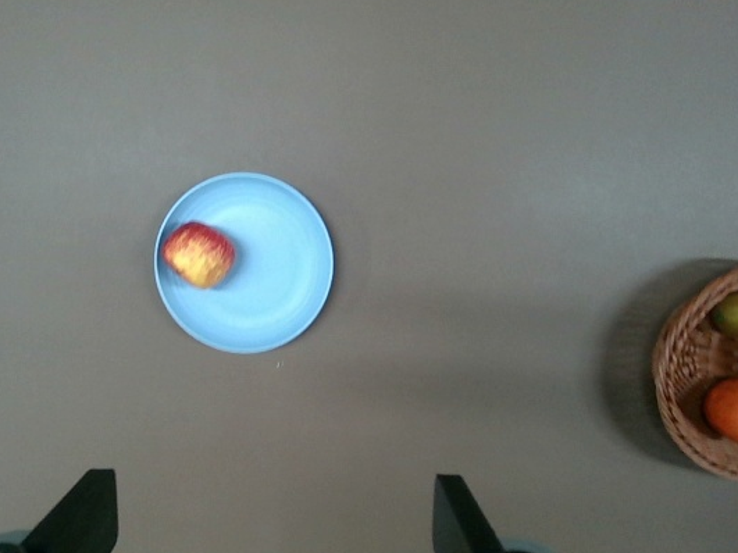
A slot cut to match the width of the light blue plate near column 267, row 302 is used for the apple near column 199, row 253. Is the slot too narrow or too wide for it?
too wide
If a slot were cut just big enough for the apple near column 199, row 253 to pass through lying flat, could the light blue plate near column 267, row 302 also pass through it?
no
